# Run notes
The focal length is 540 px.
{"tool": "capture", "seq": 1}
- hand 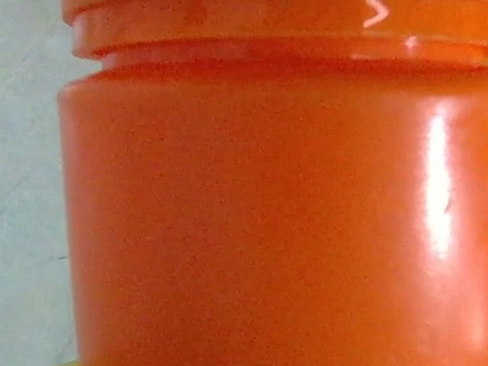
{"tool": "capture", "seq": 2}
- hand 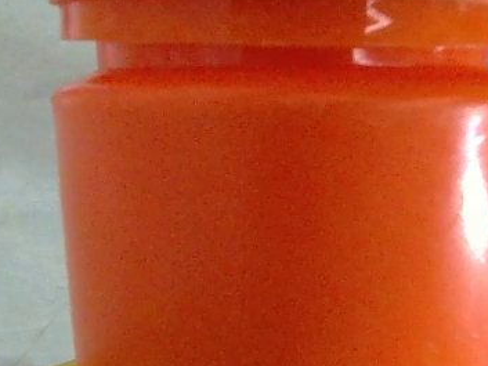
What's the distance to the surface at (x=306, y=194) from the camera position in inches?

1.9 inches

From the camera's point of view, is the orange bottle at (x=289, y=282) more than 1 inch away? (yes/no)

Yes

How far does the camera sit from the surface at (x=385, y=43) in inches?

2.0 inches

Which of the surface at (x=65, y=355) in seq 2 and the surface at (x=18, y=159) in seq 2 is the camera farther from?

The surface at (x=18, y=159) in seq 2

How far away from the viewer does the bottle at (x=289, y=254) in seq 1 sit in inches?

2.0 inches

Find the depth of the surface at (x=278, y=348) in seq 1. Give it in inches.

2.1 inches

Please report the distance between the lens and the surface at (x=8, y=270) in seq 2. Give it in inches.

12.5 inches

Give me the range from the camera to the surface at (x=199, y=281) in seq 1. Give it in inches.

2.1 inches

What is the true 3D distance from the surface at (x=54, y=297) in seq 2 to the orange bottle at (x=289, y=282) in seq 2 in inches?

11.4 inches

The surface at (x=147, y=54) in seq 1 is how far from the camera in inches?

2.2 inches

